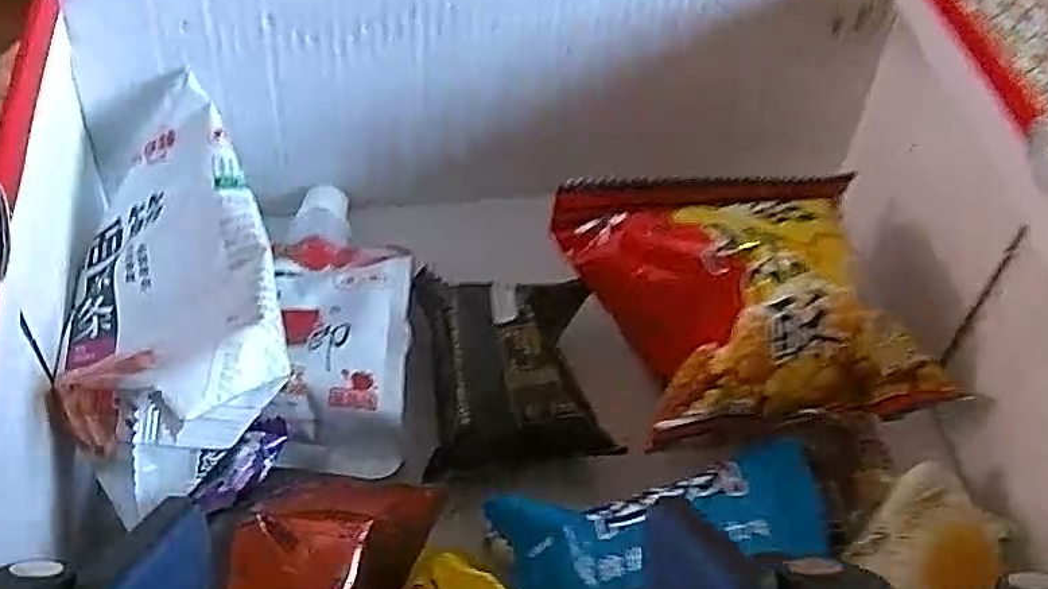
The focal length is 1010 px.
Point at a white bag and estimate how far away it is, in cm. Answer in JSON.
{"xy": [169, 268], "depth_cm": 26.3}
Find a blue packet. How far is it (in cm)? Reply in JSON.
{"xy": [586, 555], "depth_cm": 22.5}
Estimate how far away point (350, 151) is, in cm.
33.6
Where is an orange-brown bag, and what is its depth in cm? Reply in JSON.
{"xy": [303, 578], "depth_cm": 21.3}
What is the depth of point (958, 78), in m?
0.275
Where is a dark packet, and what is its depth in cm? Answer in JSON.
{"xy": [511, 376], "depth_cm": 27.8}
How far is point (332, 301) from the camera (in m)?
0.292
